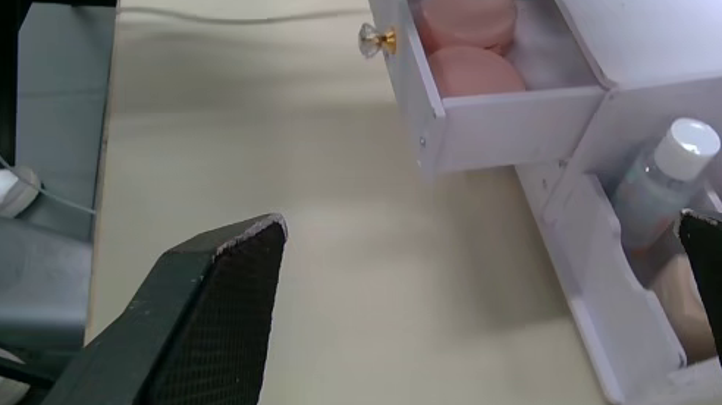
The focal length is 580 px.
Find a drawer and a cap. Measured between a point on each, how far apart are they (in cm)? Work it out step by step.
Drawer: at (534, 125), depth ~ 26.6 cm
Cap: at (690, 146), depth ~ 25.1 cm
Gap in the image plane ~ 6.6 cm
Depth gap = 26.6 - 25.1 = 1.5 cm
Total distance = sqrt(gap in the image plane**2 + depth gap**2) = sqrt(6.6**2 + 1.5**2) = 6.8 cm
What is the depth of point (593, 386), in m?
0.32
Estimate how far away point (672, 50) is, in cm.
28.1
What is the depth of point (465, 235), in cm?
36.2
